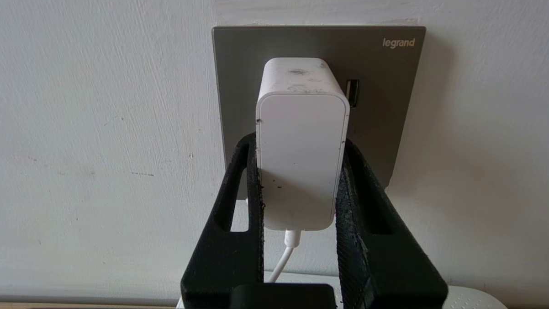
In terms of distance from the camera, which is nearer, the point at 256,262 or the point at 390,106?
the point at 256,262

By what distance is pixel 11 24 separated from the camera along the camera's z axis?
0.13 meters

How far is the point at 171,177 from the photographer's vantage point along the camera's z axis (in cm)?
17.2

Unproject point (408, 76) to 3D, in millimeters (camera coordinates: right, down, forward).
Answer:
(59, -34, 131)

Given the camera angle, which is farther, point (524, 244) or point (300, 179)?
point (524, 244)

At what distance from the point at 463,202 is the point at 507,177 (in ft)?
0.09

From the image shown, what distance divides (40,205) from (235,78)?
16.0 cm

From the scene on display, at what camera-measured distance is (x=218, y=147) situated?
161mm

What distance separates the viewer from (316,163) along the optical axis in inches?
4.11

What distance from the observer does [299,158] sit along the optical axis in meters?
0.10

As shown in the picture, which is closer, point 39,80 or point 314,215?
point 314,215

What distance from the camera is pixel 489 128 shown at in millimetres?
150

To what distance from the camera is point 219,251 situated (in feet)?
0.25

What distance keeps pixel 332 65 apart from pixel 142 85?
0.303 feet

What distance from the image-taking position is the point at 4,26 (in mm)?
134

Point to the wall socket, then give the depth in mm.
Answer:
(388, 78), 132 mm

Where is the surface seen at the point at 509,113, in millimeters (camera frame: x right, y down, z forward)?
(115, -20, 146)

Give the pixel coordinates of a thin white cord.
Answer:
(287,257)

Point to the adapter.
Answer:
(302,142)

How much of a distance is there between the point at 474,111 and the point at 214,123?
12.9 cm
